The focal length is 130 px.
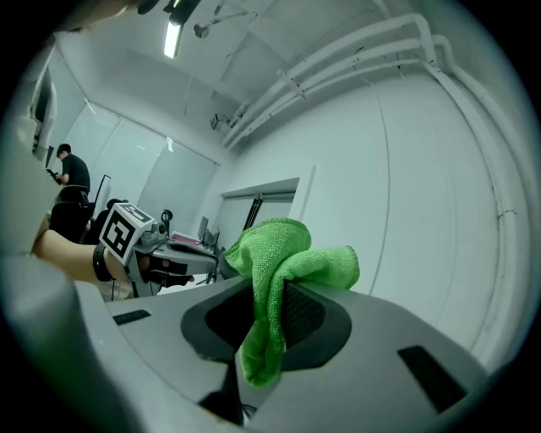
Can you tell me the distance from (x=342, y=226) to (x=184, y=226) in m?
2.799

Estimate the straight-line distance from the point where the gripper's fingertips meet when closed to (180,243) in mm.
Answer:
199

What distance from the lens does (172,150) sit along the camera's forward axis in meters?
2.020

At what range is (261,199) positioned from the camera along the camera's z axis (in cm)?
156.3

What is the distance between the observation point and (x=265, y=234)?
0.332 feet

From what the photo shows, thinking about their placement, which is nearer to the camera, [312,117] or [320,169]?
[320,169]

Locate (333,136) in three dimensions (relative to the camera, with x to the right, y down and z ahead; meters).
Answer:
(0.468, -0.580, 0.809)

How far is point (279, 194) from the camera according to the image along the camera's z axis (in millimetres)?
1322

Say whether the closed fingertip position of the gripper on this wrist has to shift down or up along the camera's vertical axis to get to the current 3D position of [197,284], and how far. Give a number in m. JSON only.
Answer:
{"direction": "down", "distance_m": 0.494}

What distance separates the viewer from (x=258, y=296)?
0.285 feet

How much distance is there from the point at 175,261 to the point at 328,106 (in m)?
1.562

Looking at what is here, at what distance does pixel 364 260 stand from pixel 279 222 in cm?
55.1

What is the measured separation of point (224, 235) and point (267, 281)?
211.1 cm

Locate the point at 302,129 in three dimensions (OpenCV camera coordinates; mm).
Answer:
(323, -868, 1150)

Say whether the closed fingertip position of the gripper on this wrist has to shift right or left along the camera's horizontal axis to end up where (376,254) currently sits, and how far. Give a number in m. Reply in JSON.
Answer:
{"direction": "right", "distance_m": 0.441}

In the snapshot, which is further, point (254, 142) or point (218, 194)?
point (218, 194)

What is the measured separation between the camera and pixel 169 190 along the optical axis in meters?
2.121

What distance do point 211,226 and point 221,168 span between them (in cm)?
128.7

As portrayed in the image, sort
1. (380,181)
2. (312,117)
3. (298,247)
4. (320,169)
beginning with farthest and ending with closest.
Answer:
(312,117)
(320,169)
(380,181)
(298,247)

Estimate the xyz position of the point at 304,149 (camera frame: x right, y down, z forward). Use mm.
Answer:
(293, -561, 1009)

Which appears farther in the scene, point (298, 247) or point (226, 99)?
point (226, 99)

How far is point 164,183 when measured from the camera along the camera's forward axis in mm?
2048

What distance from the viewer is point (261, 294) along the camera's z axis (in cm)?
8.6

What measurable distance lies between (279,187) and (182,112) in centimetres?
279.8

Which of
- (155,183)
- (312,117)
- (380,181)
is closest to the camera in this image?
(380,181)

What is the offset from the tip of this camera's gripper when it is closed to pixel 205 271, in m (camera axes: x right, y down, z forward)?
(-0.096, 0.037, 0.074)

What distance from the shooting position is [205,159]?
2.423m
